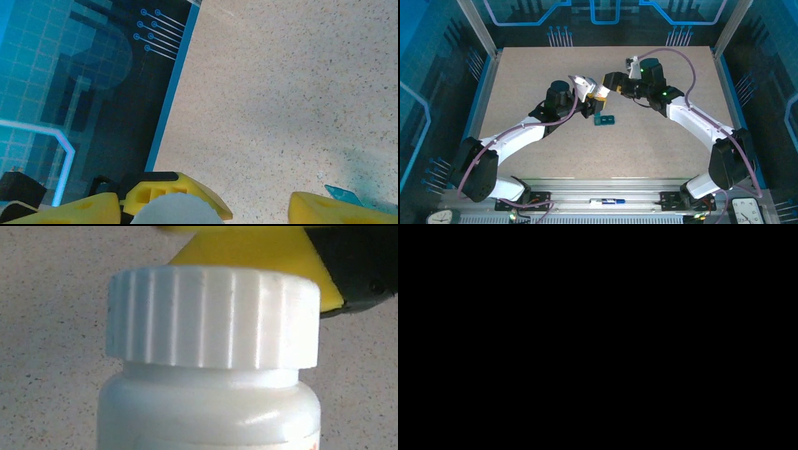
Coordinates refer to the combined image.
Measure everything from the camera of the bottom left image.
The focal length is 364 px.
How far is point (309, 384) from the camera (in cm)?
39.8
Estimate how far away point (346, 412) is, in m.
0.38
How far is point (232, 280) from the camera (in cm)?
5.3
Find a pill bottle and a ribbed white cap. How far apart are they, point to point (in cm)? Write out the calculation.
Pill bottle: at (208, 432), depth: about 5.1 cm
Ribbed white cap: at (212, 324), depth: about 5.2 cm
Offset across the image: about 1.5 cm
Depth offset = 5.2 - 5.1 = 0.1 cm
Total distance = sqrt(offset across the image^2 + depth offset^2) = sqrt(1.5^2 + 0.1^2) = 1.5 cm
